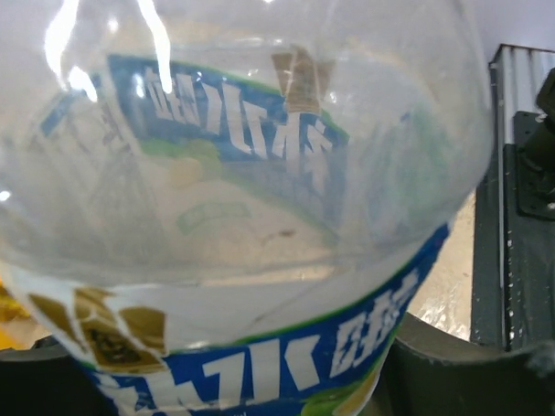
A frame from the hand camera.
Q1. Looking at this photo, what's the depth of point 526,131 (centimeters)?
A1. 51.4

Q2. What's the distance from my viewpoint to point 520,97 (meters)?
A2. 0.568

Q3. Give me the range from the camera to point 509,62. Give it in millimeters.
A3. 625

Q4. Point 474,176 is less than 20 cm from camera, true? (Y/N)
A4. N

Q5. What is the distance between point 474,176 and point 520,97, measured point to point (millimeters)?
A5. 200

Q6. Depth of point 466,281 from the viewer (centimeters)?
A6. 39.4

